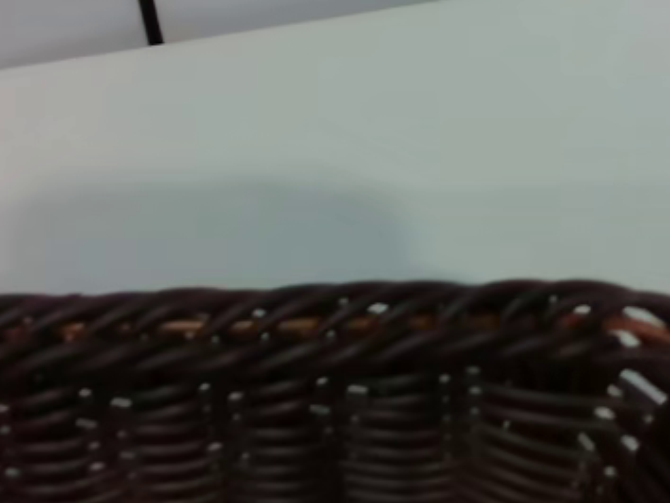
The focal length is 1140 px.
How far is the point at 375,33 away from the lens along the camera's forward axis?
518 millimetres

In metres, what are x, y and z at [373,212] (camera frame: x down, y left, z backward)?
(-0.015, -0.015, -0.451)

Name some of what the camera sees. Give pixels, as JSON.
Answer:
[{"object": "brown basket", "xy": [307, 483]}]

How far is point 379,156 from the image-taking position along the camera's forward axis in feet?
1.54

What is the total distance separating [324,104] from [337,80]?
1.6 centimetres

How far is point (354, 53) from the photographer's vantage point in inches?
20.09

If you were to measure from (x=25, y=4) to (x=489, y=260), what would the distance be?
9.74 inches

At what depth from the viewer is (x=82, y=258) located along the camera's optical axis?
453mm

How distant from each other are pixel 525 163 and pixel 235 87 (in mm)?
132

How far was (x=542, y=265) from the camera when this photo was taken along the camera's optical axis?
42.4 centimetres

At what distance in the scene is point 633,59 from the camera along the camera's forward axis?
493 mm

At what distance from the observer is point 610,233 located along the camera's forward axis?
1.411 feet

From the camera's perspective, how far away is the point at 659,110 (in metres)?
0.47

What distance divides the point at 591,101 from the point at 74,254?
219 mm

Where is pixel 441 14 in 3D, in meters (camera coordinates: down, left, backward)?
(-0.110, -0.049, -0.525)
